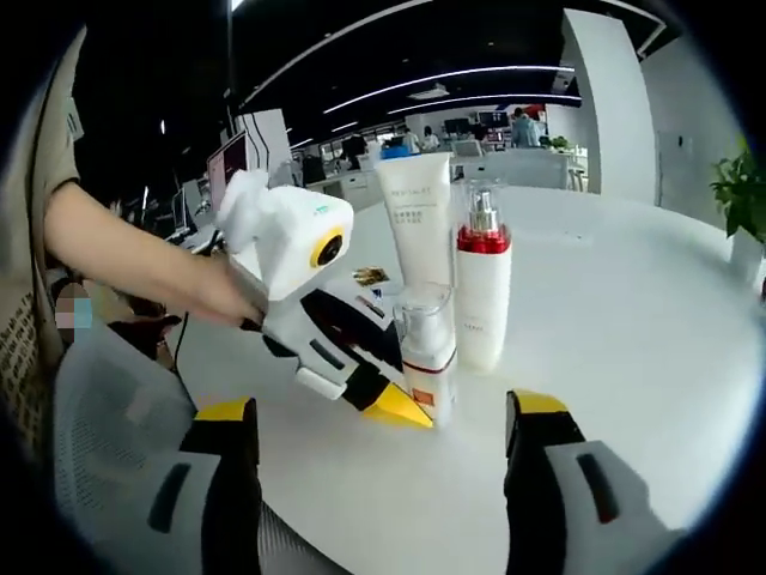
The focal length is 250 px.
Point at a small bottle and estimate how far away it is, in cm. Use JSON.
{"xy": [421, 310], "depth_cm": 11.6}
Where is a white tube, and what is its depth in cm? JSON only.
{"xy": [413, 182], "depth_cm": 17.4}
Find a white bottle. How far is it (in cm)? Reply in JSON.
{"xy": [482, 258], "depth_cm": 16.1}
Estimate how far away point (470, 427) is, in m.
0.17
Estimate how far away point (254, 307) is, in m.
0.15
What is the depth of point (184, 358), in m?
0.32
